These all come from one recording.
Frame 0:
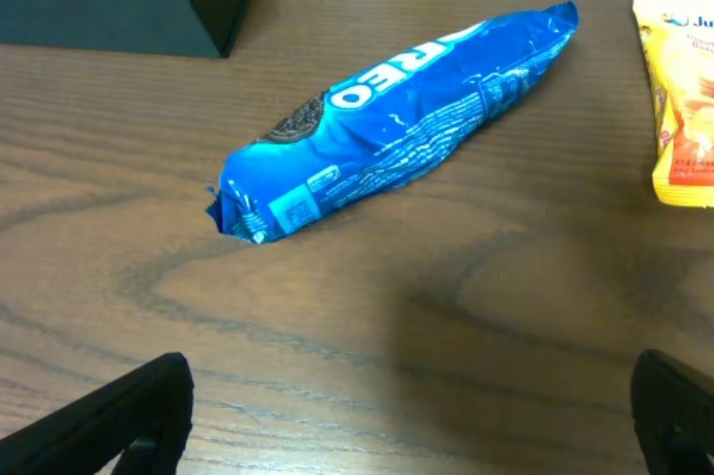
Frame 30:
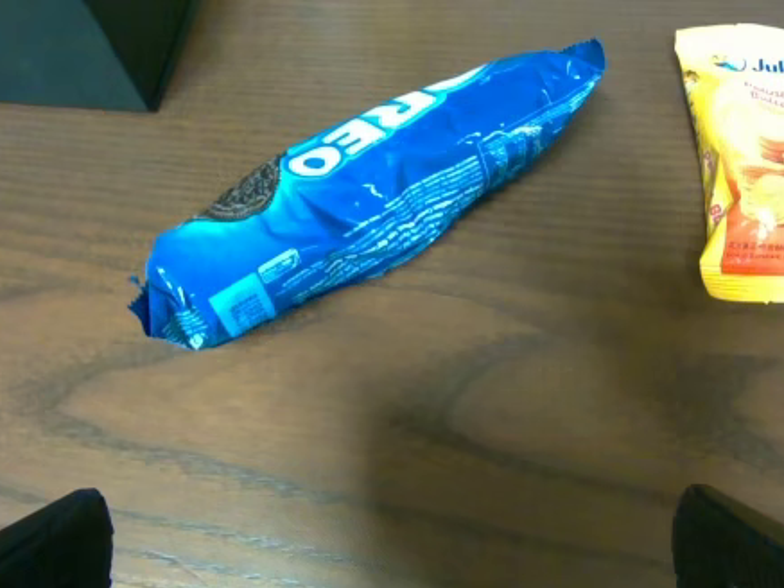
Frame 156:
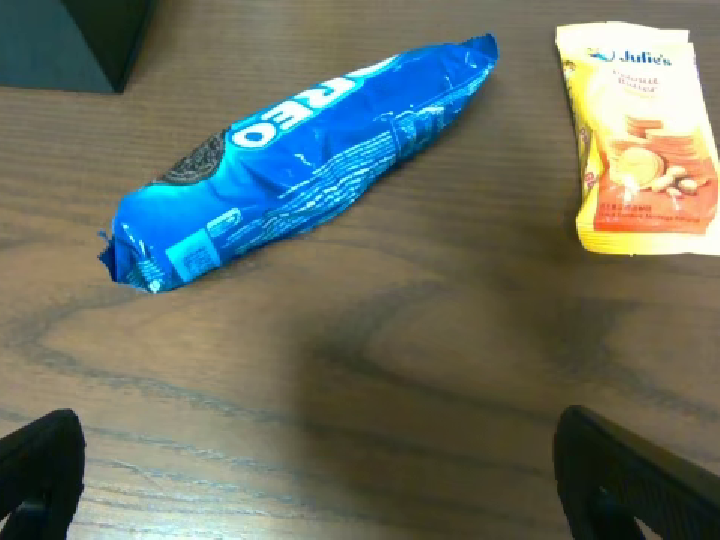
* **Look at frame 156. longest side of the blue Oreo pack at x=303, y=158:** 172 millimetres.
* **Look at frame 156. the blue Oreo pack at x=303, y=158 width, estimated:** 53 millimetres.
